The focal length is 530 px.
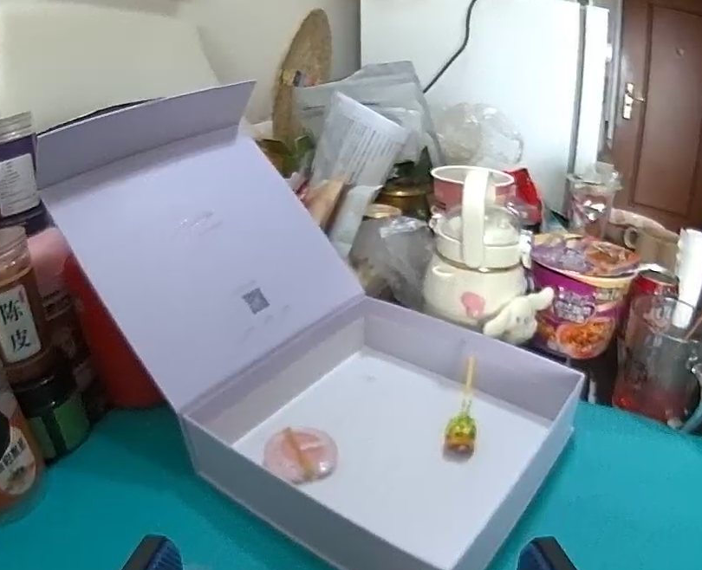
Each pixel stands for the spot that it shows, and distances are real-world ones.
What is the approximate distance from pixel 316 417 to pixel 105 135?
0.980 feet

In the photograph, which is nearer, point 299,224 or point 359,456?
point 359,456

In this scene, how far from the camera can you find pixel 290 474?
0.37 metres

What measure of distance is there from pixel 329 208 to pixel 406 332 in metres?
0.16

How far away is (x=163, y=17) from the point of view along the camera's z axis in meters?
0.67

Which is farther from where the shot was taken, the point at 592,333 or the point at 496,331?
the point at 592,333

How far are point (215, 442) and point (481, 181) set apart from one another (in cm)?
29.9

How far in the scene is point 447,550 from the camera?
1.012 ft

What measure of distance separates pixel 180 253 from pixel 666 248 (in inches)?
27.29

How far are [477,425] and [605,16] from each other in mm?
888

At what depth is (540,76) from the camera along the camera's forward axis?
96.6 centimetres

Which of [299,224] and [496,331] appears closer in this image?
[496,331]

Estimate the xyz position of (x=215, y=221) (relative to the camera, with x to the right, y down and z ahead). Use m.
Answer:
(-0.117, -0.058, 0.457)

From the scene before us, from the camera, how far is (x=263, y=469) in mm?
313

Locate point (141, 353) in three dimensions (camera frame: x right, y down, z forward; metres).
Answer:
(-0.152, 0.046, 0.367)

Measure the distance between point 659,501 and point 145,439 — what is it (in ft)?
1.40

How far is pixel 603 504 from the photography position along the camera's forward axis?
0.34 m

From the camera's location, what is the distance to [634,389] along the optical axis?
1.391 feet

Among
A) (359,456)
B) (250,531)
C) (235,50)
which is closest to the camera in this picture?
(250,531)

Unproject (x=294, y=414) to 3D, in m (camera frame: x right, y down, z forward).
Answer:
(-0.049, 0.109, 0.443)

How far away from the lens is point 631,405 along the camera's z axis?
1.417 ft

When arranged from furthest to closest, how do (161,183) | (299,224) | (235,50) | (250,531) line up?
(235,50)
(299,224)
(161,183)
(250,531)

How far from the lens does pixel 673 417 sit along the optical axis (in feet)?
1.34
